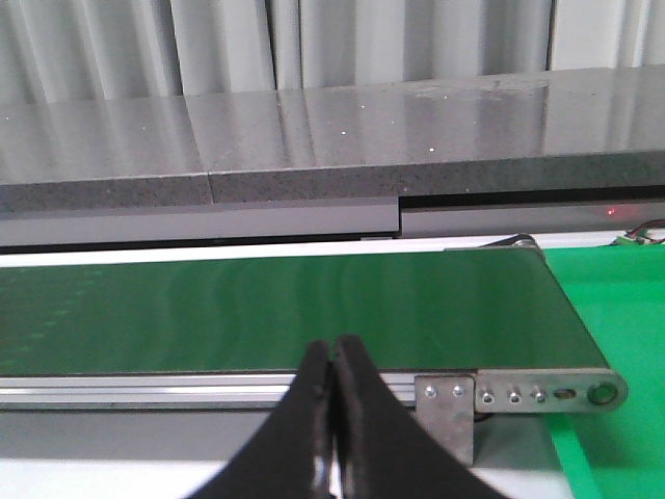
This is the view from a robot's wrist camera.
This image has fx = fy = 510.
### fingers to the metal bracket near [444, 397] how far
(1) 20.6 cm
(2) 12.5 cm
1

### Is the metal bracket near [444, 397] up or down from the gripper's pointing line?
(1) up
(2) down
2

